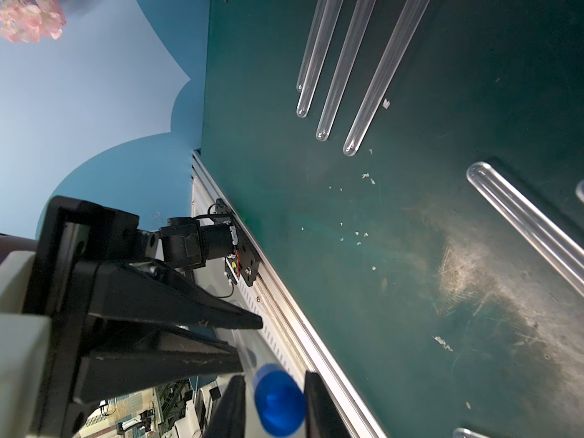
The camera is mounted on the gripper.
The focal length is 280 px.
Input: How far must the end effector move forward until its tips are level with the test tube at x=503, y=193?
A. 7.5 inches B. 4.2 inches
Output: B.
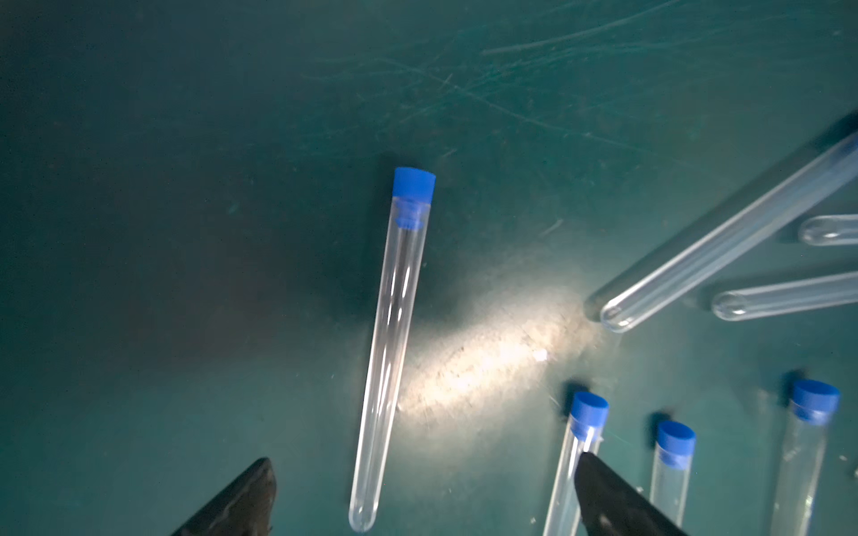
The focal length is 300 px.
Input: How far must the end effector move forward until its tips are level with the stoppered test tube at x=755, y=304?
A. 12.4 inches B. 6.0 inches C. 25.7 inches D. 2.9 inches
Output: D.
